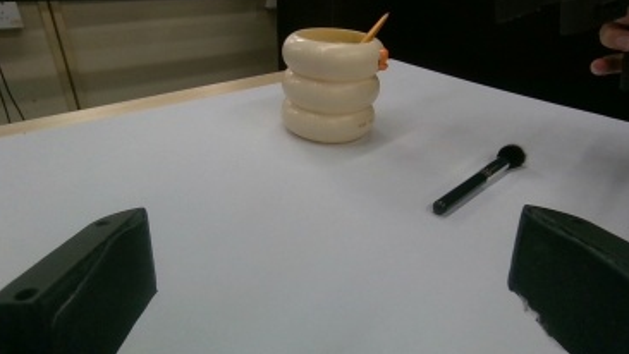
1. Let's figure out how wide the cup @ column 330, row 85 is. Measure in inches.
4 in
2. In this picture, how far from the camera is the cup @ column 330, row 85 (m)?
0.35 m
